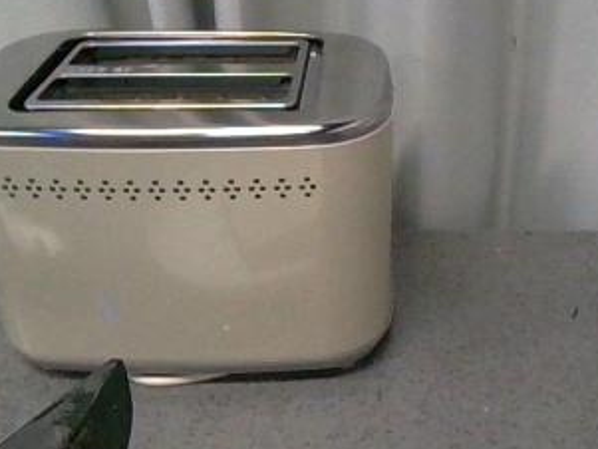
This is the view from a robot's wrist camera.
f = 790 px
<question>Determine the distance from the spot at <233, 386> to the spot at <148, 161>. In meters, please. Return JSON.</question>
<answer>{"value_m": 0.17}</answer>
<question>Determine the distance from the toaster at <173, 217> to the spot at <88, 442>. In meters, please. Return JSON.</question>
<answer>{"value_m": 0.35}</answer>
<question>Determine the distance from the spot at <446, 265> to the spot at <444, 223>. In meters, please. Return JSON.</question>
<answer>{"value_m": 0.07}</answer>
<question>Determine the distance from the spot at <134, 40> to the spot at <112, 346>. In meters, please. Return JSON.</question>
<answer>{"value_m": 0.20}</answer>
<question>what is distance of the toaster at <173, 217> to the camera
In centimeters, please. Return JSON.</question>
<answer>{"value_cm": 44}</answer>
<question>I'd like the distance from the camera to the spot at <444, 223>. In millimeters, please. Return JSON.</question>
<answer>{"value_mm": 671}</answer>
